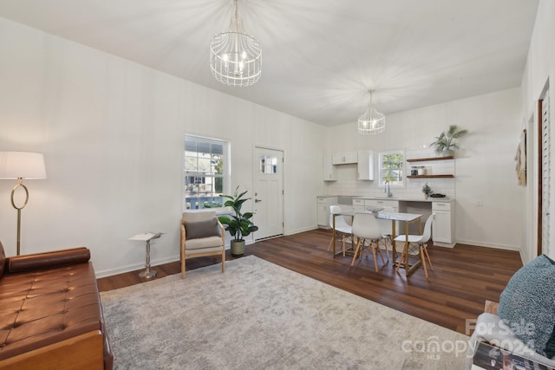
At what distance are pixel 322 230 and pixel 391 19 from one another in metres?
4.88

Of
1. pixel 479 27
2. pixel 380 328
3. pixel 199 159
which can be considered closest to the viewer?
pixel 380 328

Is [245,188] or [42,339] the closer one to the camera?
[42,339]

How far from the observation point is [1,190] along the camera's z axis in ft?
8.51

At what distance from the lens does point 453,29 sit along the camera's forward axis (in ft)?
8.76

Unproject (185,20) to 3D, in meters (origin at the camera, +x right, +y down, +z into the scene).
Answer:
(-1.03, -1.83, 2.58)

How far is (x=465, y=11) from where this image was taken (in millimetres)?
2424

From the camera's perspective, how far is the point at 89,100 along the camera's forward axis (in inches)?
123

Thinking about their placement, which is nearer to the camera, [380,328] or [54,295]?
[54,295]

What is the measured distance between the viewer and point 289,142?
593 centimetres

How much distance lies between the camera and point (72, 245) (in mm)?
3004

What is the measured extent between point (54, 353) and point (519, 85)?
679 centimetres

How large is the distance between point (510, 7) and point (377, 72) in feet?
5.04

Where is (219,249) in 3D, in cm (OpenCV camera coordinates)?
(-85, 94, 340)

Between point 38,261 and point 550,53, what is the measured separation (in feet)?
16.0

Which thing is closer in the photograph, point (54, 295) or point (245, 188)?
point (54, 295)

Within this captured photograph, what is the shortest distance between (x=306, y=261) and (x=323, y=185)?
3548 millimetres

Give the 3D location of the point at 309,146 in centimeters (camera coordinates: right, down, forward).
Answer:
(90, -108, 656)

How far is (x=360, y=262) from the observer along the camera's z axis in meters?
3.75

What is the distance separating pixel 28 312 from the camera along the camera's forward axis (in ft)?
4.77

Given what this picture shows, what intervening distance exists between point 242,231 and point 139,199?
173cm

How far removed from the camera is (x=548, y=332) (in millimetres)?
1013

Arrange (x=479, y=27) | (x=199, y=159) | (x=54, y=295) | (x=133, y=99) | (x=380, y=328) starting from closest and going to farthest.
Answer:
(x=54, y=295)
(x=380, y=328)
(x=479, y=27)
(x=133, y=99)
(x=199, y=159)
